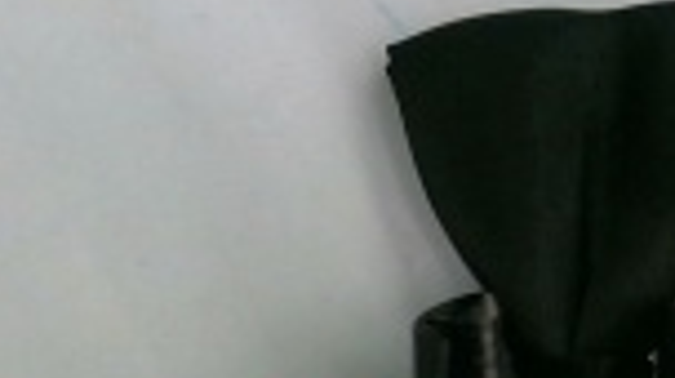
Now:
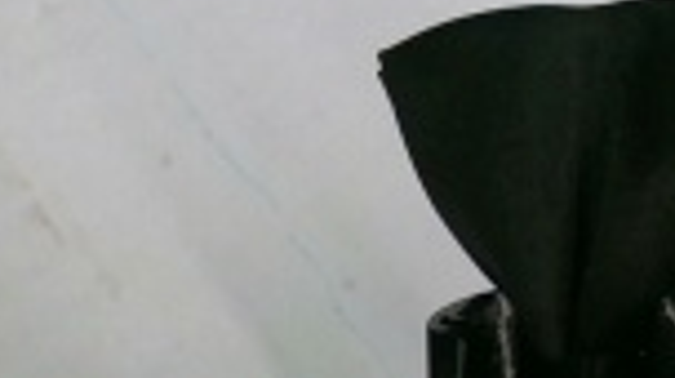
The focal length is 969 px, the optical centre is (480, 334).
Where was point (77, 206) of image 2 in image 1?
out of view
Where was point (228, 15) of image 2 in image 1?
out of view
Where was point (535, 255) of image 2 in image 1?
on the gripper
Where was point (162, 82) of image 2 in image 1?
out of view
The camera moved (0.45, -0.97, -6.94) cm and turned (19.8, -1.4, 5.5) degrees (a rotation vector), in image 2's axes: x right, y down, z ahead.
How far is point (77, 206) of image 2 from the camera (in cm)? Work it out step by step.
Match in image 1: out of view, so can't triangulate
Depth ~ 20.3 cm
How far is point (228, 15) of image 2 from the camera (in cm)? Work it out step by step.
Match in image 1: out of view, so can't triangulate
Depth ~ 22.5 cm
